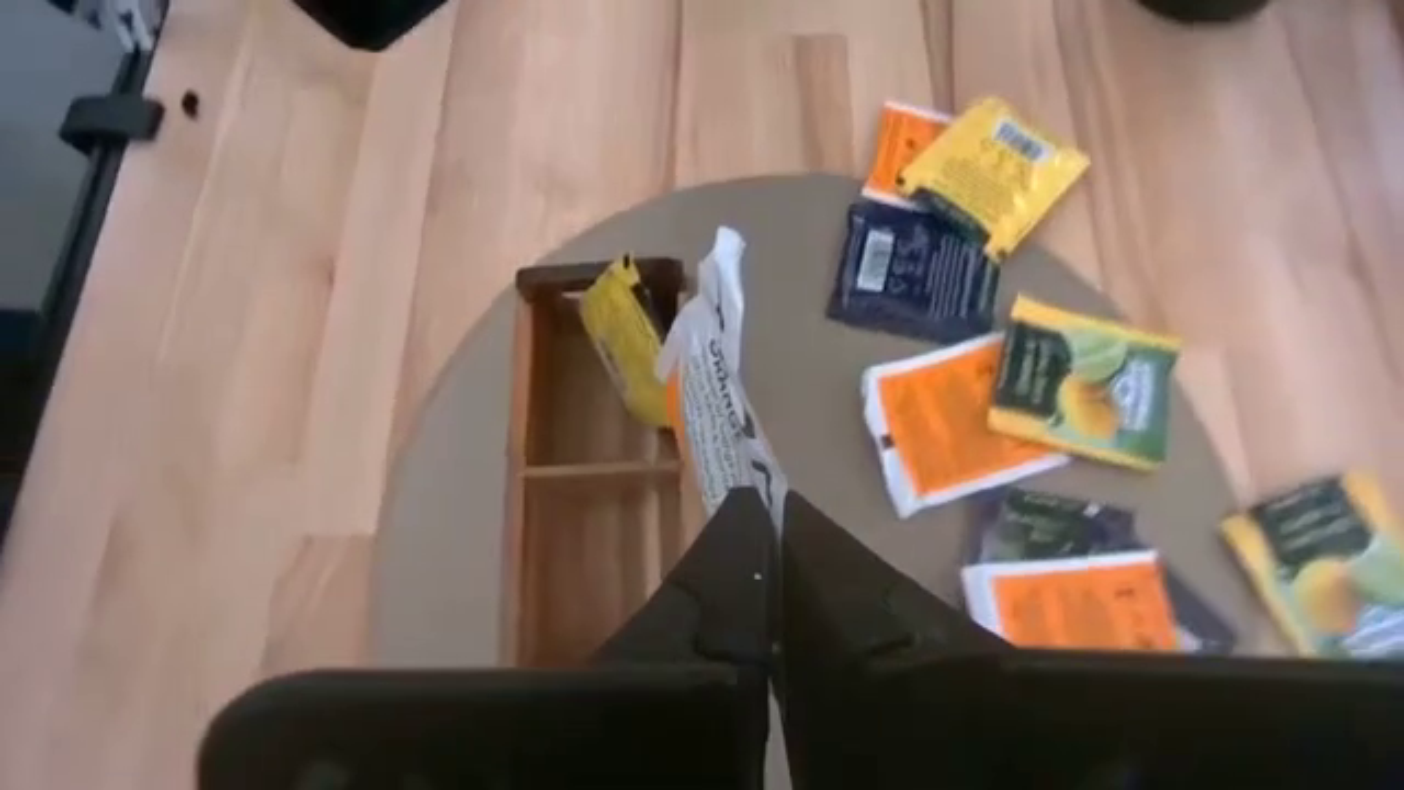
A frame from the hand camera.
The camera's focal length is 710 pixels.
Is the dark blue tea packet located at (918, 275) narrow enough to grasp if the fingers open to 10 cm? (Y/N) Y
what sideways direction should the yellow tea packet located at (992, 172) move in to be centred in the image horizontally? Left
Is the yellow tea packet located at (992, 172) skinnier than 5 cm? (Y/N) N
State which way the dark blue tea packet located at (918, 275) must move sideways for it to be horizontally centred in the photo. Left
